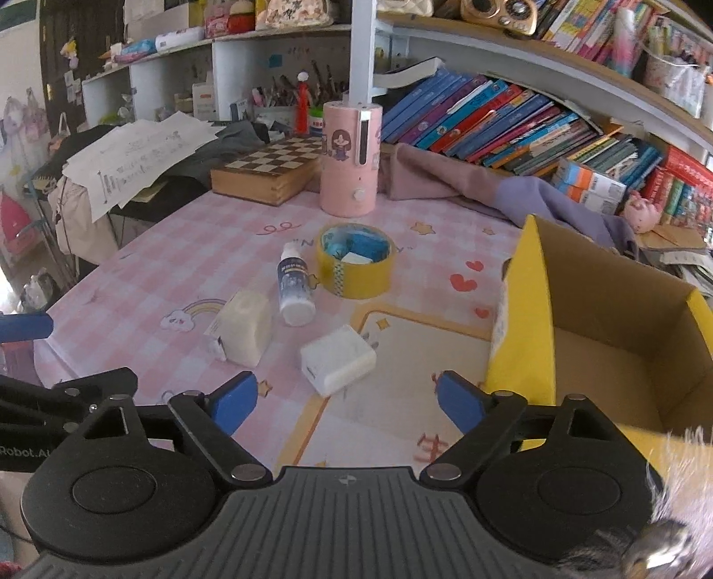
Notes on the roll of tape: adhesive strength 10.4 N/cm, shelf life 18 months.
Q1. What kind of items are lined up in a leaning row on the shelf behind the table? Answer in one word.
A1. Books

Q2. How far away does the spot at (501, 363) sit from the point where this was shot? Answer in inches.
A2. 9.4

Q3. At what distance from the camera does the yellow cardboard box near (593, 330) appear? Answer in inches.
A3. 12.1

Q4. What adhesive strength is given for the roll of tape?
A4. The adhesive strength given is 10.4 N/cm.

Q5. Give the depth of the pink checked tabletop near (178, 267) relative to the camera. Answer in inches.
A5. 15.0

Q6. What's the distance to the white charger block near (338, 360) from the camera position? Answer in inches.
A6. 10.1

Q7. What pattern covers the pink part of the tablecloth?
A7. It has a pink and white checked pattern.

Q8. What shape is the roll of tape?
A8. A round ring

